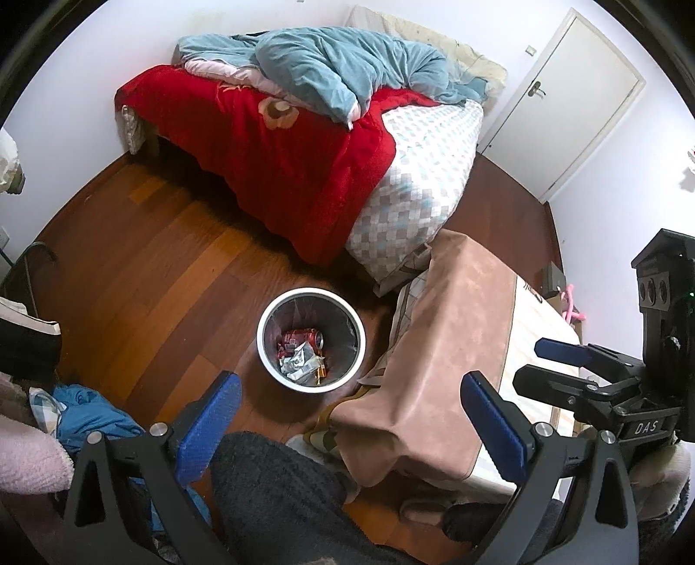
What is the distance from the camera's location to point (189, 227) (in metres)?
0.920

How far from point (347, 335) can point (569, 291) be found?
1427 millimetres

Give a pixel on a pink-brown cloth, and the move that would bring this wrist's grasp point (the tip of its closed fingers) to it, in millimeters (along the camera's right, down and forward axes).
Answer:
(452, 348), offset (201, 70, 358)

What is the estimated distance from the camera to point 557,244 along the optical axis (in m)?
1.768

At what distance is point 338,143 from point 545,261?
6.221 ft

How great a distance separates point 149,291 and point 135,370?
0.288 metres

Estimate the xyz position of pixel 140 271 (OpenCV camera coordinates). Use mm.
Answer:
(-789, -87, 775)

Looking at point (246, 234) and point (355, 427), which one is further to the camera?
point (246, 234)

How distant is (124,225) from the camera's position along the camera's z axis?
32.42 inches

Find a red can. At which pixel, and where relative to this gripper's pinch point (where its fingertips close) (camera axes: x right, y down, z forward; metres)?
(304, 336), offset (-0.125, 0.080, 0.598)

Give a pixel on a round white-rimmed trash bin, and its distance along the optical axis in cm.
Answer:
(353, 322), 63.8 cm

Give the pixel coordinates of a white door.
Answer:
(569, 91)

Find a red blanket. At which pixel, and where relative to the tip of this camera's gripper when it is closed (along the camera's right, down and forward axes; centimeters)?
(278,144), offset (-20.3, -46.6, 52.8)

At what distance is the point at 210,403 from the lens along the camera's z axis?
0.085 meters

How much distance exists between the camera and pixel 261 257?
0.957 meters

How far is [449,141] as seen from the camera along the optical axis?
872 millimetres

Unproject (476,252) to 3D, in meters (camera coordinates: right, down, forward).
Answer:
(0.339, -0.112, 0.650)

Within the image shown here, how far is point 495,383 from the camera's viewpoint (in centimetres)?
48.0

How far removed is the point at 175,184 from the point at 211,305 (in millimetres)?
693

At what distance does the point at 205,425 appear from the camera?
0.256ft

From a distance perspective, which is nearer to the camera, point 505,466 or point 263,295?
point 505,466

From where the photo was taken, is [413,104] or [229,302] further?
[413,104]
